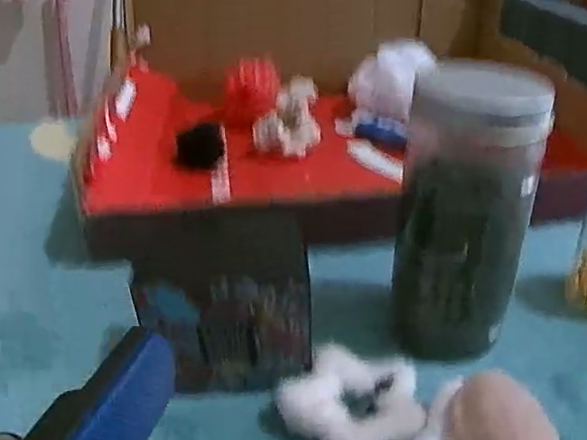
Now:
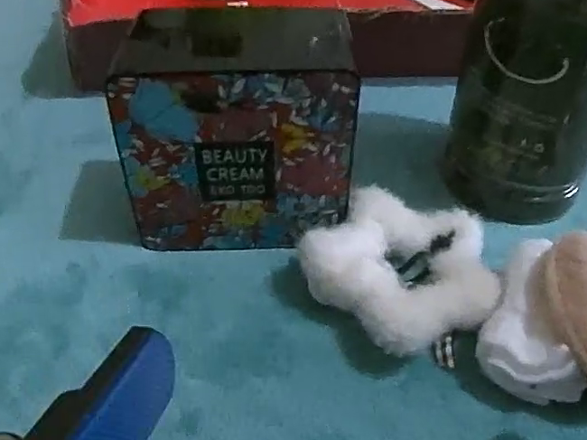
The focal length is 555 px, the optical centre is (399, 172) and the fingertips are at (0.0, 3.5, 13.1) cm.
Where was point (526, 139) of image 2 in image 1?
[446, 300]
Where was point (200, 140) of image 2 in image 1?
[200, 323]
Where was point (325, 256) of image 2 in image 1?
[295, 401]
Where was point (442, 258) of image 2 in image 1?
[384, 397]
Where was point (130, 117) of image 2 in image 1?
[148, 303]
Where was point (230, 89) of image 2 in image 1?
[219, 290]
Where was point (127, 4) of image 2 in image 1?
[129, 193]
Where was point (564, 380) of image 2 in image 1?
out of view
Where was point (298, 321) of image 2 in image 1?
out of view
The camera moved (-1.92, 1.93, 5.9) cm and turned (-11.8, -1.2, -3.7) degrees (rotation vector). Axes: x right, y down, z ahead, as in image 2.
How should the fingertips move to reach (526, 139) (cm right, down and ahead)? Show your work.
Match in image 1: (446, 300)
Lens distortion: small
Without the rotation = (446, 300) rotated by (11.8, 1.2, 3.7) degrees = (452, 187)
Disparity in x = 452 − 526 = -74 px
Pixels from centre = 452 − 399 = 53 px
Depth = (focal length × move right − pixels from centre × move ahead) / disparity = (555 × (-1.92) − 53 × 5.9) / (-74) = (-1065.6 − 312.7) / (-74) = -1378.3 / (-74) = 18.6 cm
Right of the camera = (x − centre x) × depth / focal length = (526 − 399) × 18.6 / 555 = 4.3 cm
Down from the camera = (y − centre y) × depth / focal length = (139 − 172) × 18.6 / 555 = -1.1 cm
From the fingertips = (right, down, depth) − fingertips = (4.3, -1.1, 18.6) − (0.0, 3.5, 13.1) = (4.3, -4.6, 5.5) cm
Would the fingertips close on that exact spot? no
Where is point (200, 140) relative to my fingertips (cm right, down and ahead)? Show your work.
Match in image 1: (200, 323)
Lens distortion: too large to triangulate
Depth by eye ≈ 14.3 cm
Right of the camera ≈ -5.4 cm
Down from the camera ≈ -0.9 cm
From the fingertips = (right, down, depth) − fingertips = (-5.4, -0.9, 14.3) − (0.0, 3.5, 13.1) = (-5.4, -4.4, 1.2) cm
Would the fingertips close on that exact spot? no
